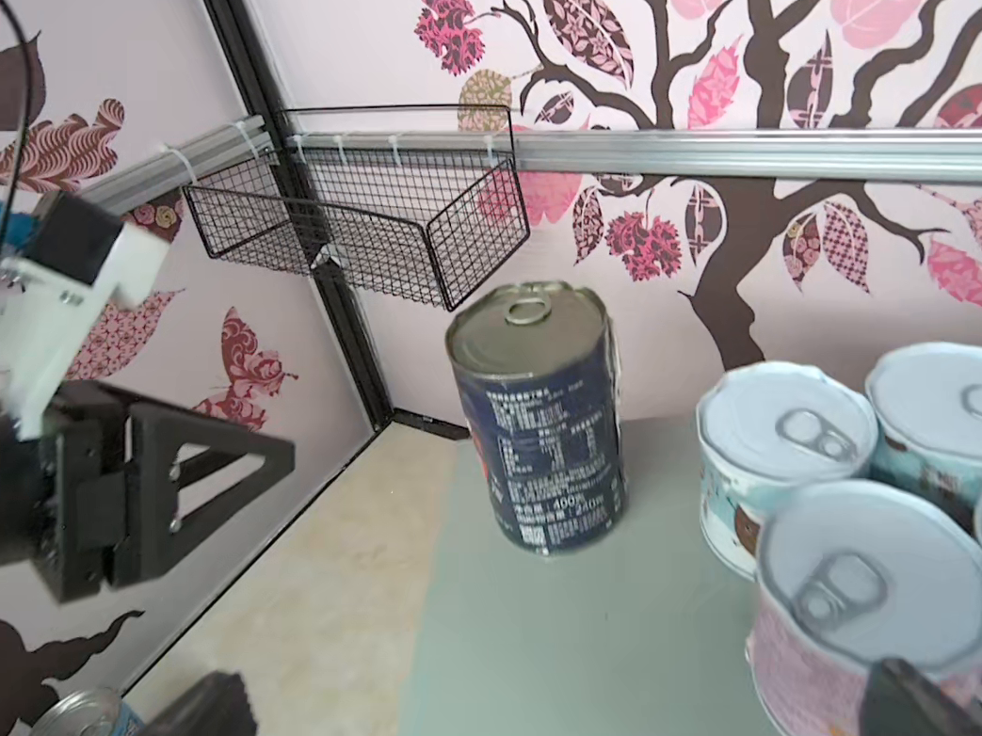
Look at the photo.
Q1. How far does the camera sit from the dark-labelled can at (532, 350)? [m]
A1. 0.274

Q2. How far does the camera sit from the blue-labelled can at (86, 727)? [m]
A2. 0.553

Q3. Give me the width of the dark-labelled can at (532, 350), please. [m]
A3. 0.066

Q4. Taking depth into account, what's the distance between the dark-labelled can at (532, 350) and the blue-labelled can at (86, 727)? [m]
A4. 0.579

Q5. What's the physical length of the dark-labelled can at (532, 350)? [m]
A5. 0.123

